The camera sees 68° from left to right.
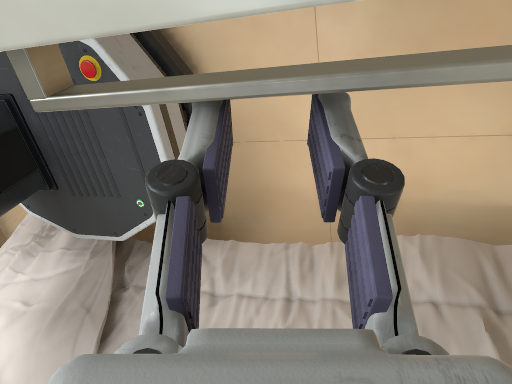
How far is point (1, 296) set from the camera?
41.27 inches

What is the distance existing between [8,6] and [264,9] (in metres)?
0.069

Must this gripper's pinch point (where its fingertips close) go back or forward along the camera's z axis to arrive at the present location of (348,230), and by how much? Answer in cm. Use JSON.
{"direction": "back", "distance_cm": 2.3}

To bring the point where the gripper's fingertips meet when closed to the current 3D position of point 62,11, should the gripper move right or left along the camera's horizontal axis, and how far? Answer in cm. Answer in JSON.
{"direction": "left", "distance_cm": 5.3}

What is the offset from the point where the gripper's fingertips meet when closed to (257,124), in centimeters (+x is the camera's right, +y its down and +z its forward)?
(-0.2, -15.3, 82.1)

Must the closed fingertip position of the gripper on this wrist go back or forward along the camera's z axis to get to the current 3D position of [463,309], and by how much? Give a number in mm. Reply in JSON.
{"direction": "forward", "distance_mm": 588}

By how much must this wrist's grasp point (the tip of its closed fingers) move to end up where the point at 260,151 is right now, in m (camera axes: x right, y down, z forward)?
(0.006, -0.089, 0.860)

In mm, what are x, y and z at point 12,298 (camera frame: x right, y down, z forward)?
(-665, 291, 1029)

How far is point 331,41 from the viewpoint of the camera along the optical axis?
2.631 ft

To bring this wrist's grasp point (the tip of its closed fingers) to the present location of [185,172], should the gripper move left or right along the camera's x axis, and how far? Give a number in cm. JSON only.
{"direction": "left", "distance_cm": 2.5}

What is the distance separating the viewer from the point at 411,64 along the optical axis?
0.335ft

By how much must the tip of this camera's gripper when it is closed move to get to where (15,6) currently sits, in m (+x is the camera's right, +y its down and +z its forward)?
(-0.067, -0.029, -0.038)

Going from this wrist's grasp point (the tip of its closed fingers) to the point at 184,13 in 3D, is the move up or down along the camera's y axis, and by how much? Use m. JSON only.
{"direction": "up", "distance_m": 0.022}

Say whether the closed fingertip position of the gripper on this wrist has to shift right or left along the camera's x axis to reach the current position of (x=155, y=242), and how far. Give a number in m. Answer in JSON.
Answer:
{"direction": "left", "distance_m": 0.031}

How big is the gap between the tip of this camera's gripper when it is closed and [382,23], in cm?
74.2

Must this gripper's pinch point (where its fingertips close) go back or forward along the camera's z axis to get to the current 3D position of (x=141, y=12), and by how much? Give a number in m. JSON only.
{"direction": "back", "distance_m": 0.047}

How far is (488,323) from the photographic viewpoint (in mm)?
684

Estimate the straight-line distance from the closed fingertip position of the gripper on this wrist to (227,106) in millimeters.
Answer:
20
